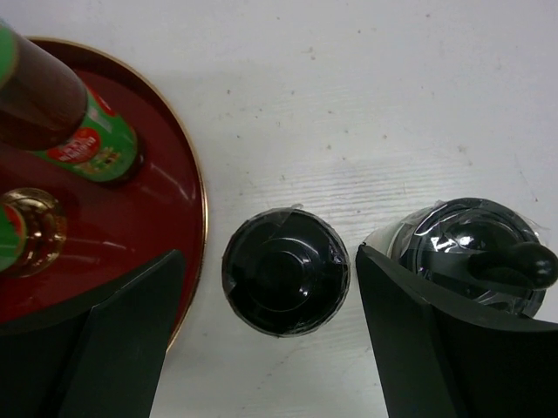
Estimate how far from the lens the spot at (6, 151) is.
274 mm
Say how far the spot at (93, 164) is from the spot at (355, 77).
208 mm
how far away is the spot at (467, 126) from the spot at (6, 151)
372 mm
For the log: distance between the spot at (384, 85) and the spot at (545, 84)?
132 mm
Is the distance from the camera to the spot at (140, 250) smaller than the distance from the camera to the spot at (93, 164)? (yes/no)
no
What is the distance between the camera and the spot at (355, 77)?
281 mm
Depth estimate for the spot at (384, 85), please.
279 mm
